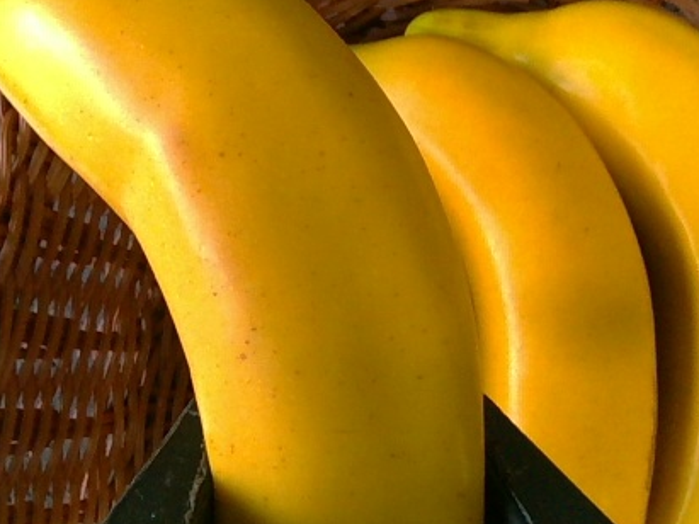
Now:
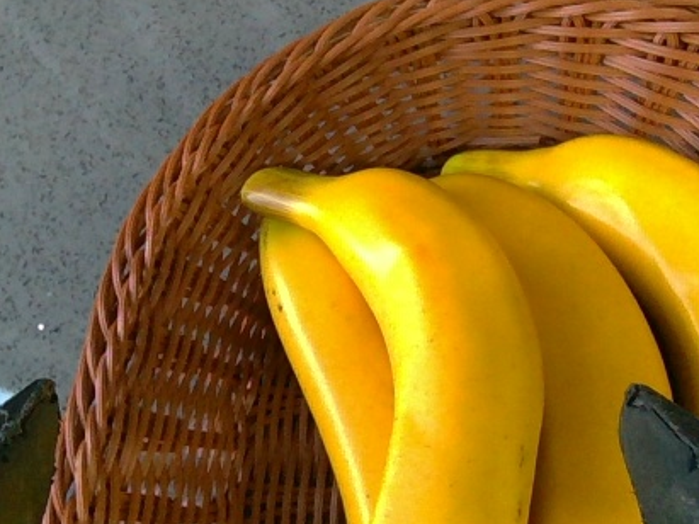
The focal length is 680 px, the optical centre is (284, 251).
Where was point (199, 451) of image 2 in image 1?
[93, 356]
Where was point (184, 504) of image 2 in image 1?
[73, 417]
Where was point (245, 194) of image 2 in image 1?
hidden
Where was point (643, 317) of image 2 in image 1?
[633, 233]
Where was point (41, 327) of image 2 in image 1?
out of view
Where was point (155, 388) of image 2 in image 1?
[35, 285]
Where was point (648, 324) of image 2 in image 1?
[638, 241]
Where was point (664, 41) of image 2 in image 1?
out of view
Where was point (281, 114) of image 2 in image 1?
out of view
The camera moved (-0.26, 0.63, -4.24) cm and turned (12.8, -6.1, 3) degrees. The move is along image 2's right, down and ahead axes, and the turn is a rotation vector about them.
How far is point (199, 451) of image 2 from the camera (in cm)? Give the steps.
Match in image 1: (93, 356)
Lens distortion: small
Without the rotation = (93, 356) rotated by (-12.8, 6.1, -3) degrees = (170, 524)
Shift in y = 524 - 451 = 73 px
Pixels from centre = 524 - 251 = 273 px
Depth = (focal length × move down - pixels from centre × move ahead) / shift = (680 × 0.63 - 273 × (-4.24)) / 73 = (428.4 - (-1157.52)) / 73 = 1585.92 / 73 = 21.7 cm
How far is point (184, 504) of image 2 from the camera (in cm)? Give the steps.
Match in image 1: (73, 417)
Lens distortion: small
Without the rotation = (73, 417) rotated by (-12.8, 6.1, -3) degrees = (149, 593)
Shift in y = 593 - 504 = 89 px
Pixels from centre = 593 - 251 = 342 px
Depth = (focal length × move down - pixels from centre × move ahead) / shift = (680 × 0.63 - 342 × (-4.24)) / 89 = (428.4 - (-1450.08)) / 89 = 1878.48 / 89 = 21.1 cm
